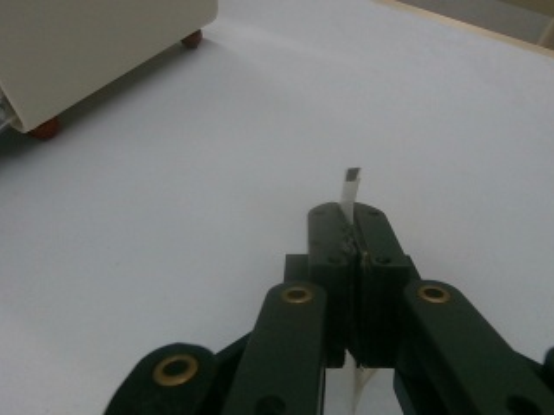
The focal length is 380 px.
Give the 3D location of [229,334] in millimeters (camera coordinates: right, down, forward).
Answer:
(-18, 50, 150)

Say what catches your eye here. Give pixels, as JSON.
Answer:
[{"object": "thin white strip", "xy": [350, 185]}]

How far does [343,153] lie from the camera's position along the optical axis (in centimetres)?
21.9

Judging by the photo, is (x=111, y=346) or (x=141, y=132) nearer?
(x=111, y=346)

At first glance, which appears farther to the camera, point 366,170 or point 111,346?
point 366,170

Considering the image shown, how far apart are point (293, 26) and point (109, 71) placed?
160mm

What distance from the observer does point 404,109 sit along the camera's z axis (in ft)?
0.82

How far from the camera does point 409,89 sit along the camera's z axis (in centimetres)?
26.6

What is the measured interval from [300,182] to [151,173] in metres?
0.08

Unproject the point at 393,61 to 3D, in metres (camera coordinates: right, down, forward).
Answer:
(0.092, -0.115, 0.288)

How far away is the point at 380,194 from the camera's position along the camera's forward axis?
200 mm

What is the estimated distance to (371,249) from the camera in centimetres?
8.2

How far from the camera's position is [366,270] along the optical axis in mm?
78

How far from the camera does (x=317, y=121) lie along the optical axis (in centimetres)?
23.5

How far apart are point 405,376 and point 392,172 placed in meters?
0.15

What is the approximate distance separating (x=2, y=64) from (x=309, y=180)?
14.5 centimetres

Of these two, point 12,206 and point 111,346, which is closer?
point 111,346

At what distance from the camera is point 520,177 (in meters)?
0.21
